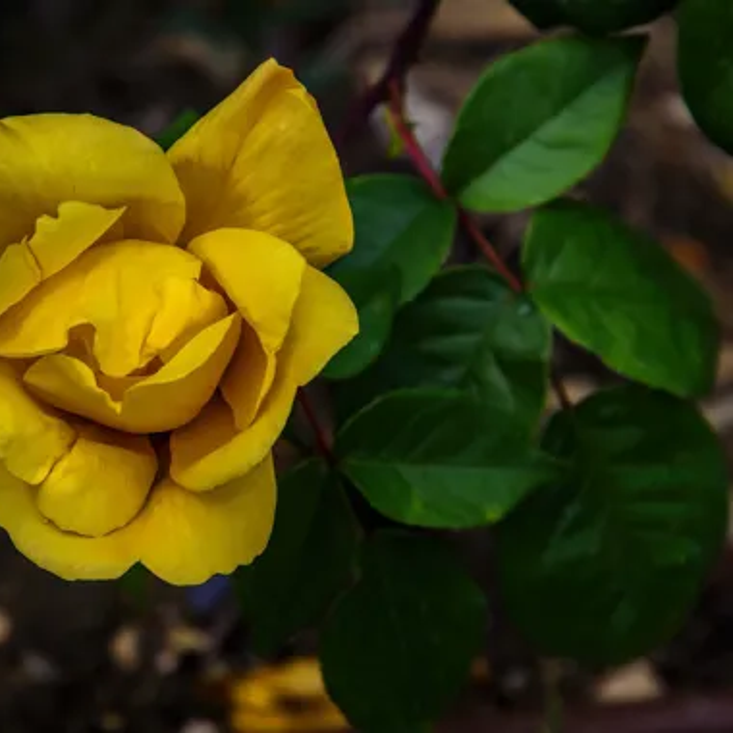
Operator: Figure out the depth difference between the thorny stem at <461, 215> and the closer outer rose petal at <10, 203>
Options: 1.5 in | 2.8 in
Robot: 2.8 in
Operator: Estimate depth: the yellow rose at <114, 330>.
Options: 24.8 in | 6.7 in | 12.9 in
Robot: 12.9 in
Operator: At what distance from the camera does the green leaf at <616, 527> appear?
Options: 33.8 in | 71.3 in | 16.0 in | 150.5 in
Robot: 16.0 in
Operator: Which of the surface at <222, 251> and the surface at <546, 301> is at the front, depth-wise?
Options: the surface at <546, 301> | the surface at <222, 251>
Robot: the surface at <222, 251>
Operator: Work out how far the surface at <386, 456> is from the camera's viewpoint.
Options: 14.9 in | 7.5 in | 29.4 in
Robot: 14.9 in
